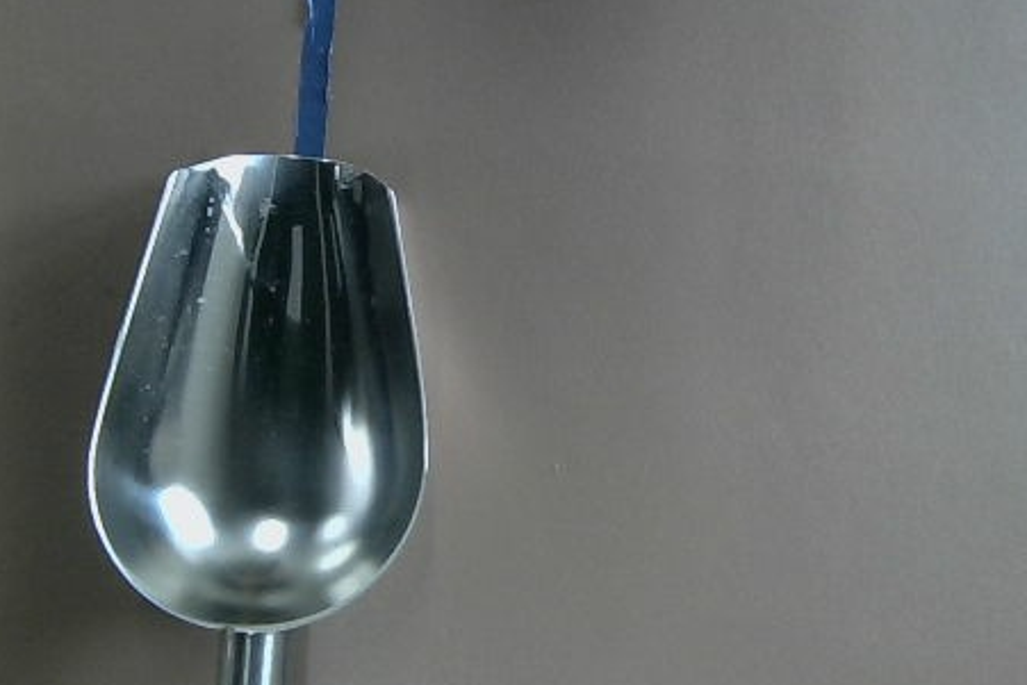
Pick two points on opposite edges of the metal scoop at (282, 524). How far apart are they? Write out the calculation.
Physical size ~ 9.2 cm
Endpoints: (89, 476), (394, 552)
Size in the image = sqrt((394 - 89)**2 + (552 - 476)**2) = 314 px
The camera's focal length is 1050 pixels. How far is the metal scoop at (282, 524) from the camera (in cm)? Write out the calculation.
Distance = focal length * physical size / size in the image = 1050 * 9.2 / 314 = 30.8 cm
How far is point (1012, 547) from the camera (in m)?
0.358
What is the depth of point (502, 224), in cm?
35.4
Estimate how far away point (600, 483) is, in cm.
35.5
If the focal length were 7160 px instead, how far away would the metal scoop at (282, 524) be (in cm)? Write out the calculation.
Distance = focal length * physical size / size in the image = 7160 * 9.2 / 314 = 209.8 cm
